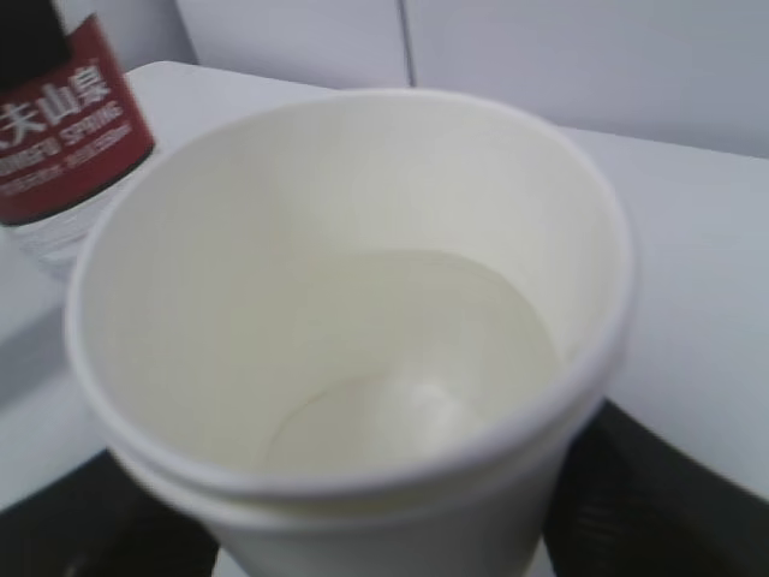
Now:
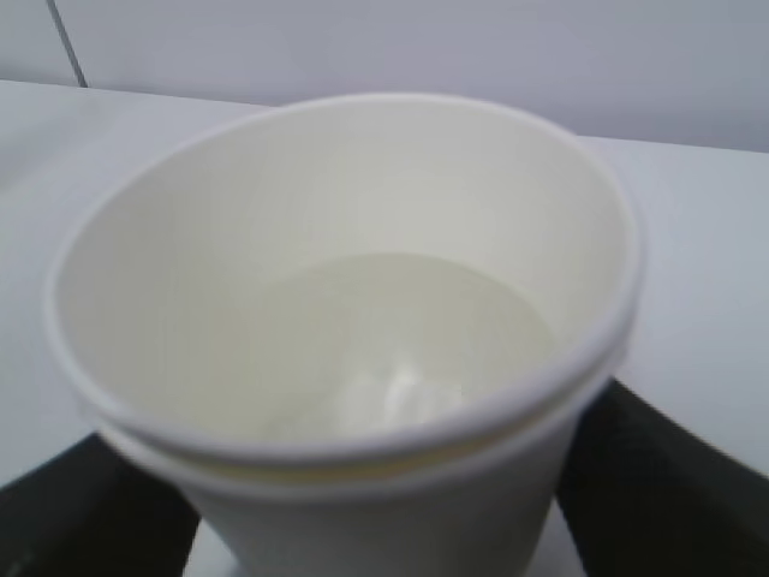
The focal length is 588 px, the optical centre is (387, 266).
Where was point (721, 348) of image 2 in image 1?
out of view
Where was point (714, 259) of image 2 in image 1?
out of view
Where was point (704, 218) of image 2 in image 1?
out of view
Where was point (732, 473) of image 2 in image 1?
on the gripper
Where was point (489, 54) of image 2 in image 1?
out of view
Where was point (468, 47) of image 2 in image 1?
out of view
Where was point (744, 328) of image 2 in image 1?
out of view
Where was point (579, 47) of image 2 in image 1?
out of view
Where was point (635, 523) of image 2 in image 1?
on the gripper
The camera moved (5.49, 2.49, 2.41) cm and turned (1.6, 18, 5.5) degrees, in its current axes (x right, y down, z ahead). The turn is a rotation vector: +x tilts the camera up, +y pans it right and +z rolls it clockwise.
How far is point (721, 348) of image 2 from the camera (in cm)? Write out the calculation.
Same point in image 1: out of view, so can't triangulate
Estimated depth ≈ 16.3 cm
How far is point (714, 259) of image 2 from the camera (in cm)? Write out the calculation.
Same point in image 1: out of view, so can't triangulate
Estimated depth ≈ 19.2 cm
